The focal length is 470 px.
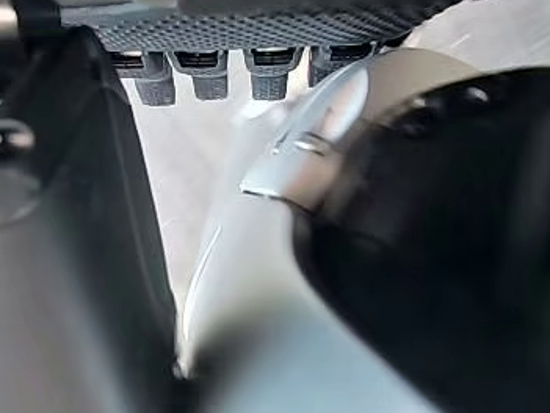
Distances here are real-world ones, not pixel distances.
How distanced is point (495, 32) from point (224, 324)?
2.034ft

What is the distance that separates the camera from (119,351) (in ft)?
0.185

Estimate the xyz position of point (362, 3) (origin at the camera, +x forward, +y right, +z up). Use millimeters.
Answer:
(63, 11, 27)

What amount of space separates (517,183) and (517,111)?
0.048ft

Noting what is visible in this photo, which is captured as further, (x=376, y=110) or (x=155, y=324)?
(x=376, y=110)

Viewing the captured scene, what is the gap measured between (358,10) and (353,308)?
44 millimetres

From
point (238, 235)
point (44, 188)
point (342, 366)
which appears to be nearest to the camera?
point (44, 188)

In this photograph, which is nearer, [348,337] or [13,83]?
[13,83]

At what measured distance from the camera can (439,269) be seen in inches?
3.23

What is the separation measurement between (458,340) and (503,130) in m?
0.046

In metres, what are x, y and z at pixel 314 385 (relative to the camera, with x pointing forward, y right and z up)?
(0.066, 0.005, -0.024)

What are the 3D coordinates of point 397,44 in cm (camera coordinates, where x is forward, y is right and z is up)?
(10.6, 2.7, 3.6)

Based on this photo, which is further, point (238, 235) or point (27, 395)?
point (238, 235)

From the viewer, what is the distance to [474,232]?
8.7 cm

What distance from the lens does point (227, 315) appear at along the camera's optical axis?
79mm

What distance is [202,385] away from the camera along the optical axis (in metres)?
0.073

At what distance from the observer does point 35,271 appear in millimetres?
47

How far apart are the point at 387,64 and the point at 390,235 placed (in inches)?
1.43

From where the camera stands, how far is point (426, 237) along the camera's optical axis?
86 millimetres

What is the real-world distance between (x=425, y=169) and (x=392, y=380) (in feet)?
0.139

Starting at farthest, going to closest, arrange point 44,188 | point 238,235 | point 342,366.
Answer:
point 238,235, point 342,366, point 44,188

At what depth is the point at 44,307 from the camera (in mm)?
49

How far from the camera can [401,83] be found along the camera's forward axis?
0.097m
